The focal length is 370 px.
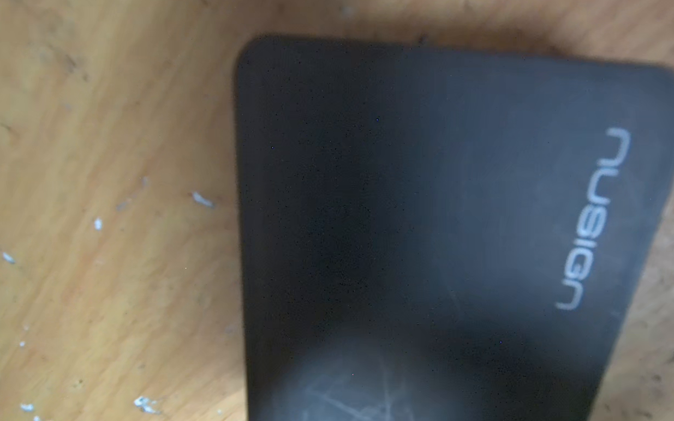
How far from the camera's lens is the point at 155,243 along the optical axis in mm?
106

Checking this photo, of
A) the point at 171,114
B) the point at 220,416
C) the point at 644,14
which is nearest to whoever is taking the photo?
the point at 644,14

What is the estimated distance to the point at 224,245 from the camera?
0.10m

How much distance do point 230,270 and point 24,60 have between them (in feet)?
0.23

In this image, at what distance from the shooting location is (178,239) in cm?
10.4

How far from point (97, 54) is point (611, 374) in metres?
0.14

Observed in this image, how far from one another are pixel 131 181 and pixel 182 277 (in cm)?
2.7

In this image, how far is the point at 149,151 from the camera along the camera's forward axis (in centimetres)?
10.0

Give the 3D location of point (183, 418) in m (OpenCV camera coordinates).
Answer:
(-0.051, 0.065, 0.121)

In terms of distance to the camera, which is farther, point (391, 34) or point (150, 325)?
point (150, 325)

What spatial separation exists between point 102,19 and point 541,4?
0.317 feet

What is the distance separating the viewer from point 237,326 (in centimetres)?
10.6

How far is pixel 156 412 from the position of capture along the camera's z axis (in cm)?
12.3

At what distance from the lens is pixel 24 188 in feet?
0.37

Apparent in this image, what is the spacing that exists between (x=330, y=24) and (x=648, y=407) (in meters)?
0.11

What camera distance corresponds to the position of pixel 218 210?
0.323 feet

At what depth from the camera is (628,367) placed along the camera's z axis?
0.261 ft

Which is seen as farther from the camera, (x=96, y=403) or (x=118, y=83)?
(x=96, y=403)

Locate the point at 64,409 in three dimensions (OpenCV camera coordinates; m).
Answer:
(-0.098, 0.068, 0.135)

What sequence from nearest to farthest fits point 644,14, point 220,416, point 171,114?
point 644,14 → point 171,114 → point 220,416

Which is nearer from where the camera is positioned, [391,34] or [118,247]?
[391,34]

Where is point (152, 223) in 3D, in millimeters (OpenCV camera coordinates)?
(-50, 4, 105)
